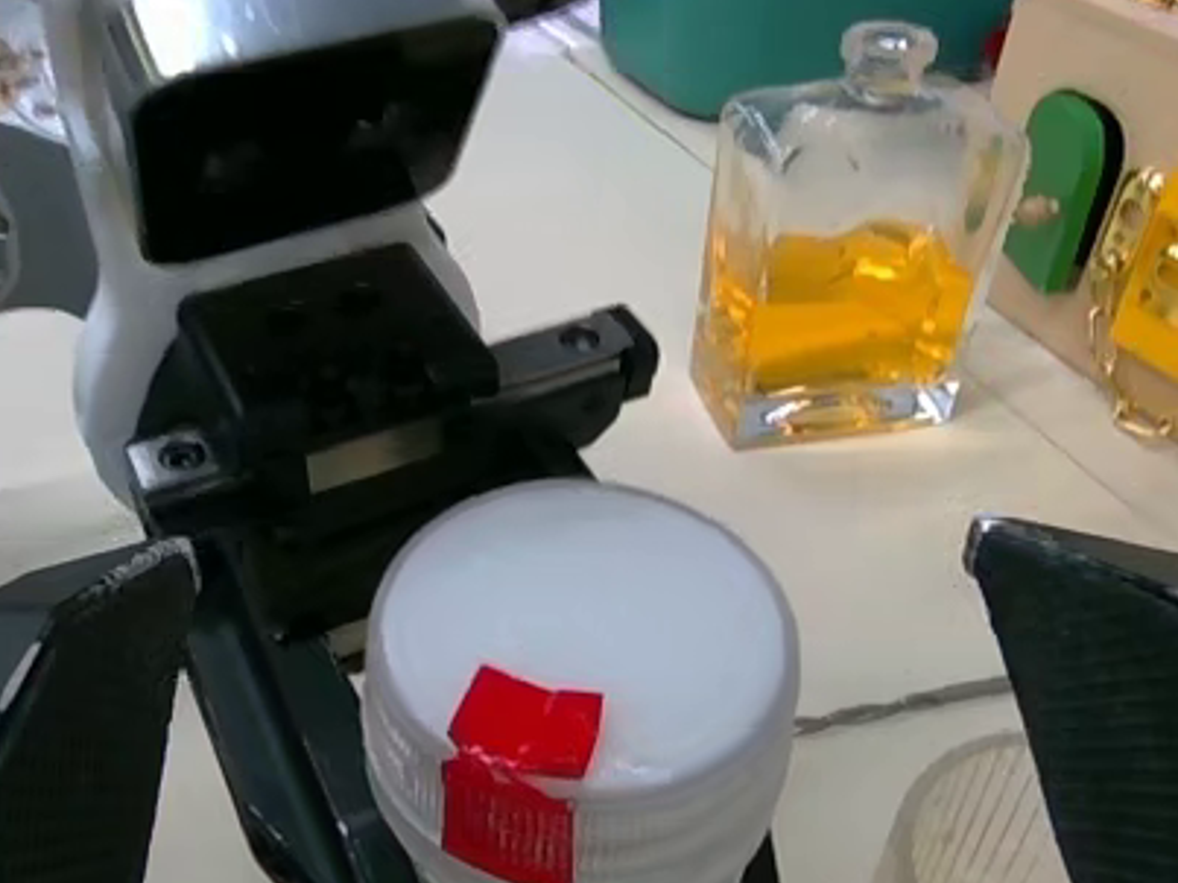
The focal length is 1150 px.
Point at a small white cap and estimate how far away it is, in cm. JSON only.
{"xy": [565, 583], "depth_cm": 10.2}
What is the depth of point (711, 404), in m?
0.45
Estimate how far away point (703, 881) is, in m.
0.10
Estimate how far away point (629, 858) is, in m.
0.09
